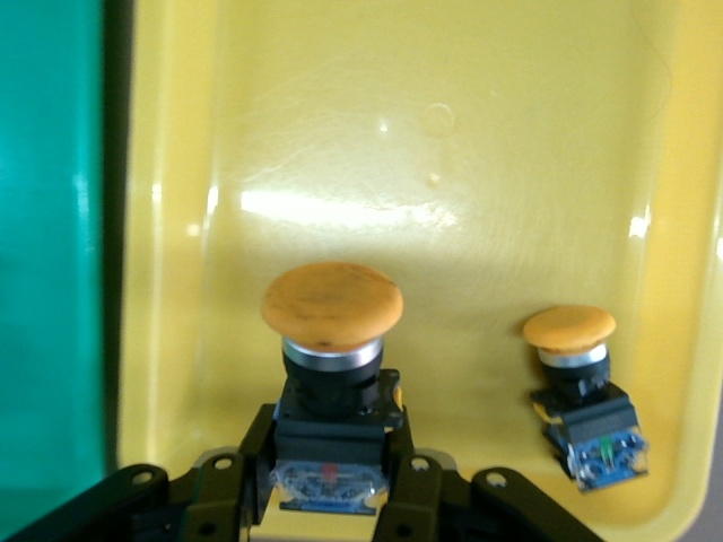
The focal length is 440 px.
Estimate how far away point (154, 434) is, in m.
0.195
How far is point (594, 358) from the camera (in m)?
0.190
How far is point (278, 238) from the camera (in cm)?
21.2
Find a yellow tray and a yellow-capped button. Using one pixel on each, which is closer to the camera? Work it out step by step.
Yellow tray: at (511, 157), depth ~ 21.2 cm
Yellow-capped button: at (330, 305), depth ~ 12.4 cm
Depths: 12.4 < 21.2
Closer: yellow-capped button
